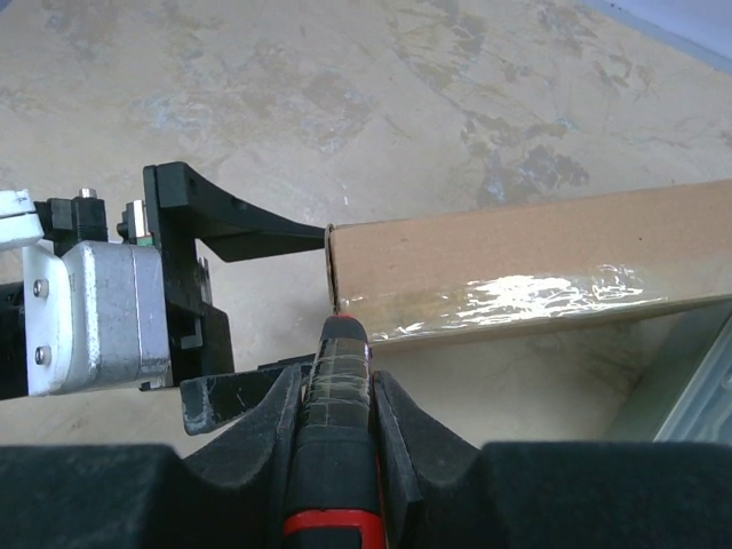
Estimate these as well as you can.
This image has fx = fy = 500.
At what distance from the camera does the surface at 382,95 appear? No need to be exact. Around 49cm.
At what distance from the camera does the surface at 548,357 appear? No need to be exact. Around 42cm.
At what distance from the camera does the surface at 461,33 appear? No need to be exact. Around 51cm.
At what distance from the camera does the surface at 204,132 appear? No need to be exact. Around 47cm.
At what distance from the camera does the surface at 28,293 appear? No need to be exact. Around 15cm.
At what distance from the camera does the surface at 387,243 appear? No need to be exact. Around 25cm.
